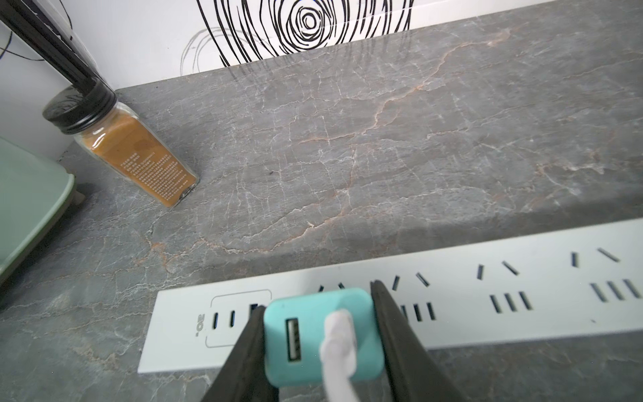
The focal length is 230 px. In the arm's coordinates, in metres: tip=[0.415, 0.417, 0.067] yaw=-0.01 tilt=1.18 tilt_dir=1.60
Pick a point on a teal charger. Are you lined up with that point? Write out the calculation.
Teal charger: at (306, 369)
Where the gripper would land, going straight down: (318, 329)
Offset right in the image ≈ -0.002 m
Offset up in the image ≈ -0.016 m
Image right, in the arm's axes = (cos(yaw), sin(yaw)) = (cos(-0.01), sin(-0.01)) = (1.000, -0.010)
Image up, in the arm's axes = (-sin(yaw), cos(yaw)) = (0.010, 1.000)
Move = offset right × image right + offset up × image up = -0.002 × (1.000, -0.010) + (-0.016) × (0.010, 1.000) = (-0.002, -0.016) m
New position = tip + move = (0.415, 0.417) + (-0.002, -0.016) = (0.413, 0.401) m
Distance to move = √((-0.002)² + (-0.016)²) = 0.016 m
Lined up (within 0.02 m)? 0.016 < 0.02, so yes
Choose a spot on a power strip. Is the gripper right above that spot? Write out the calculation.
Power strip: at (487, 295)
Where the gripper would land, going straight down: (318, 329)
Offset right in the image ≈ 0.087 m
Offset up in the image ≈ 0.019 m
Image right, in the arm's axes = (cos(yaw), sin(yaw)) = (cos(-0.01), sin(-0.01)) = (1.000, -0.010)
Image up, in the arm's axes = (-sin(yaw), cos(yaw)) = (0.010, 1.000)
Move = offset right × image right + offset up × image up = 0.087 × (1.000, -0.010) + 0.019 × (0.010, 1.000) = (0.087, 0.018) m
New position = tip + move = (0.415, 0.417) + (0.087, 0.018) = (0.502, 0.435) m
Distance to move = √(0.087² + 0.018²) = 0.089 m
Lined up (within 0.02 m)? 0.089 ≥ 0.02, so no
